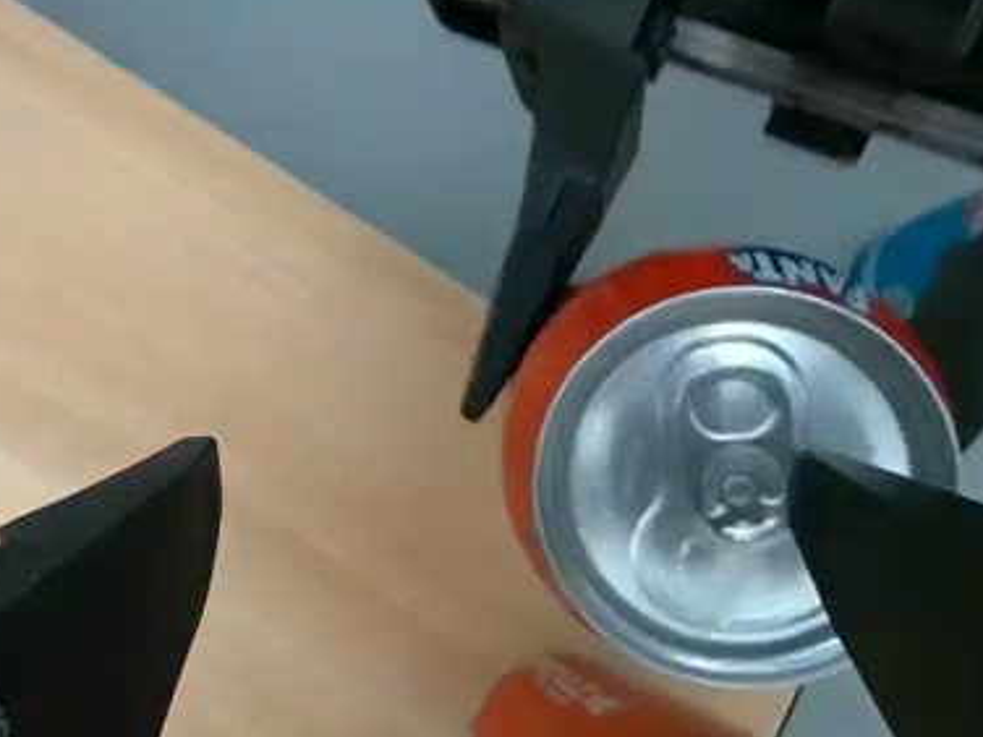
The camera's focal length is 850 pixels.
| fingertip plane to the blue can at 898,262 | 187 mm |
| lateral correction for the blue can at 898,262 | 153 mm to the right |
